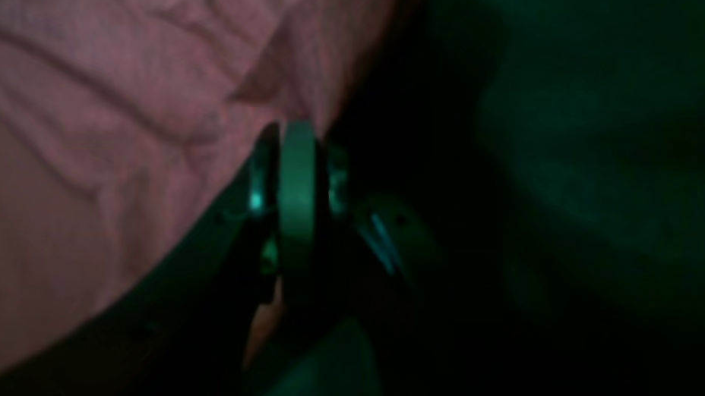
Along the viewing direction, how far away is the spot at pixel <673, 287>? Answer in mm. 114 mm
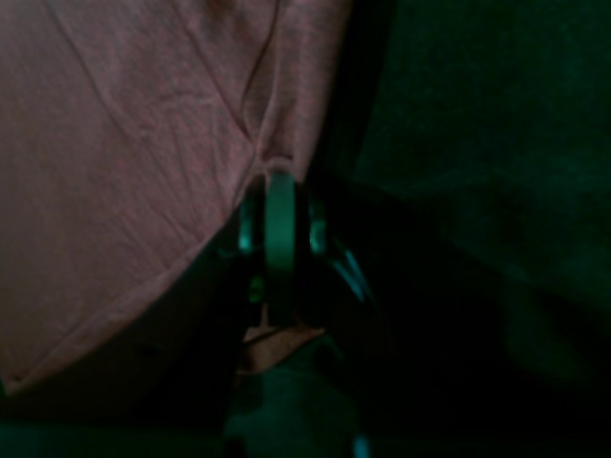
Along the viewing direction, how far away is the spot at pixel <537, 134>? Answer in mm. 89 mm
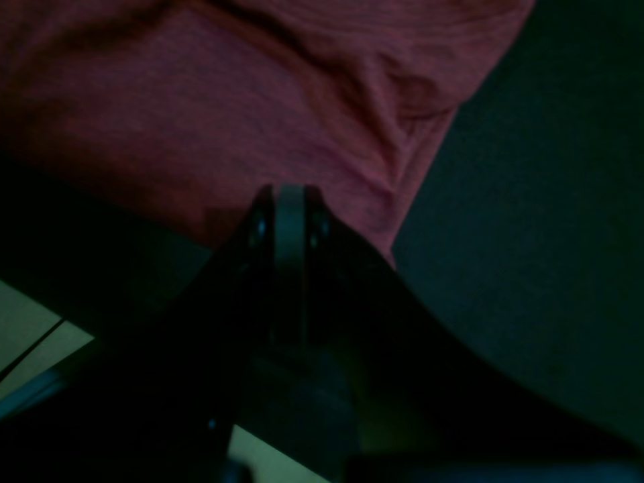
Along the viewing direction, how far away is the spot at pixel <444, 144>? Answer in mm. 181 mm
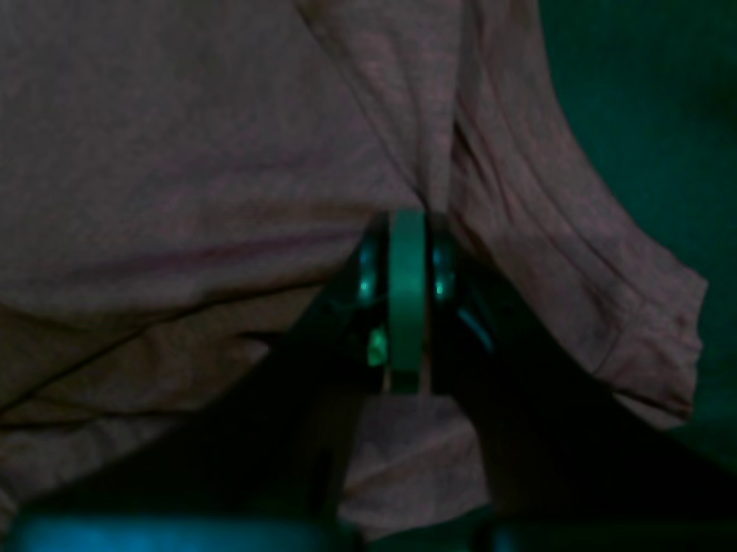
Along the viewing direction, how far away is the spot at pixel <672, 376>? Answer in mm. 137 mm
